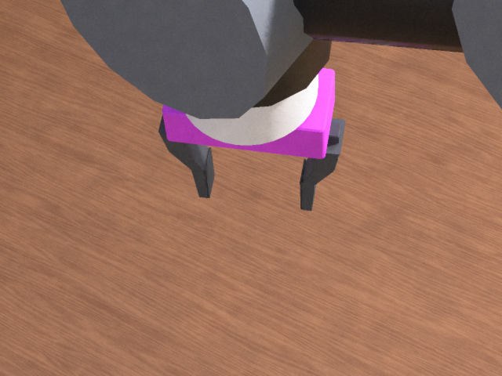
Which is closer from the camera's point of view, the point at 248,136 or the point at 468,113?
the point at 248,136

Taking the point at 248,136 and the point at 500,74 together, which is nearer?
the point at 500,74

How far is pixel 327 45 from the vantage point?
61.0cm

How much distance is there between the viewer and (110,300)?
2.175 m

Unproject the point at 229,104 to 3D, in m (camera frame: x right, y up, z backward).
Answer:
(-0.009, 0.033, -0.556)

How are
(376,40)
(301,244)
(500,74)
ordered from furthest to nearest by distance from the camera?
(301,244) > (376,40) > (500,74)

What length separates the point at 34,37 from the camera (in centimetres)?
261.8

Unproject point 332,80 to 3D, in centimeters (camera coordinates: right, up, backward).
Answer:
(3.9, 5.2, -66.9)

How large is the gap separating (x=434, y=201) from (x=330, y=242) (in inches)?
7.13

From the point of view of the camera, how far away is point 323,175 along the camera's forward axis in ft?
2.318

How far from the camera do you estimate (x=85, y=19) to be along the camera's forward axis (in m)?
0.573

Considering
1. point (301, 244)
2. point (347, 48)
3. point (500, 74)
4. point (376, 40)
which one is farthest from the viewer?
point (347, 48)

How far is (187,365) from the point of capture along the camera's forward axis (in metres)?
2.073

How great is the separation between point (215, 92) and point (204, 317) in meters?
1.591

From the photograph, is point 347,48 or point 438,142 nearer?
point 438,142

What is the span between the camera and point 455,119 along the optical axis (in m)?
2.332

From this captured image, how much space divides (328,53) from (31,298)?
164.5 centimetres

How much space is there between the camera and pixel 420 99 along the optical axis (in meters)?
2.375

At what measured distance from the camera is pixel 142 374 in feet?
6.801

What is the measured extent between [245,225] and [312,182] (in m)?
1.525

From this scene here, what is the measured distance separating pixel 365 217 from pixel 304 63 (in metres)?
1.630

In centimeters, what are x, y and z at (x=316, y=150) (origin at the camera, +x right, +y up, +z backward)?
(3.2, 1.8, -66.9)

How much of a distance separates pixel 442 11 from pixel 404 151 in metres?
1.816
